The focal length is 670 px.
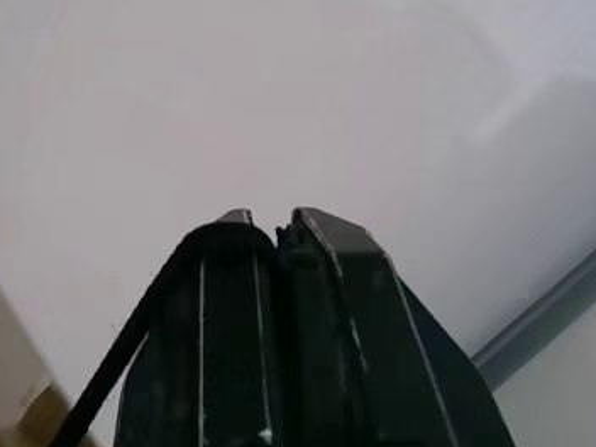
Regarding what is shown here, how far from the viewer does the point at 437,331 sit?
0.073 meters

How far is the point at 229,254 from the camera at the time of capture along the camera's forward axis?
0.078 meters

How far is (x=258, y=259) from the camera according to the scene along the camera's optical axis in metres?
0.079

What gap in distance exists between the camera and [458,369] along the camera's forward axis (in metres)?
0.069

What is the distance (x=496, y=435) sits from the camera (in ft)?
0.220

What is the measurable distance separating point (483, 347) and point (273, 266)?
0.724 metres

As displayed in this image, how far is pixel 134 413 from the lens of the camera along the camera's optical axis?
2.50 inches

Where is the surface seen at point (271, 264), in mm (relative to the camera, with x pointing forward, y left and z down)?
(80, 3, 5)

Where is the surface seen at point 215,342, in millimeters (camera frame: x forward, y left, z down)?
(67, 8, 12)

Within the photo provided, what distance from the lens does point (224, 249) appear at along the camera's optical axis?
0.079 m

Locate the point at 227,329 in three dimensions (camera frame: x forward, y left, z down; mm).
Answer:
(68, 7, 11)

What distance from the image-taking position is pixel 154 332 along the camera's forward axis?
7.0 centimetres

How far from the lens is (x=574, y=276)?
2.447 feet
